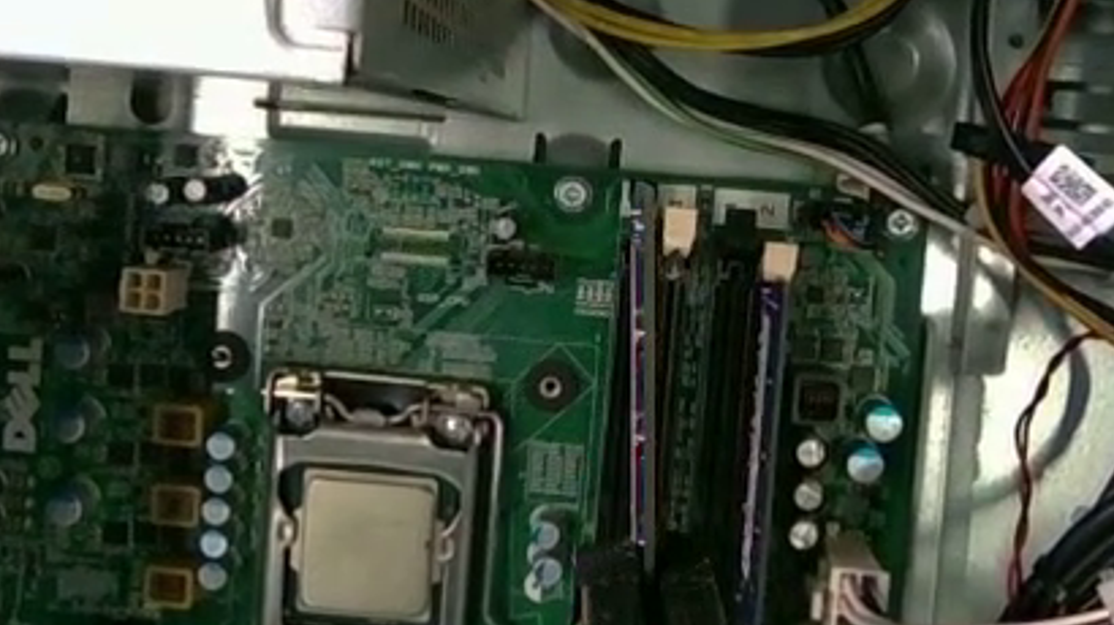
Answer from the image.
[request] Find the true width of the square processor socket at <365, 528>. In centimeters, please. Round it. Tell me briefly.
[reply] The span of the square processor socket at <365, 528> from edge to edge is 3 centimeters.
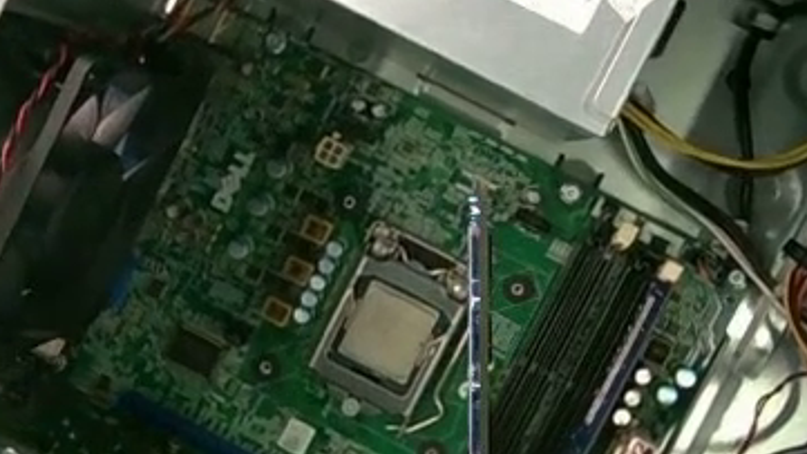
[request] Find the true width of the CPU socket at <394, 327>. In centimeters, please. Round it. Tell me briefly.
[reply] The span of the CPU socket at <394, 327> from edge to edge is 5 centimeters.
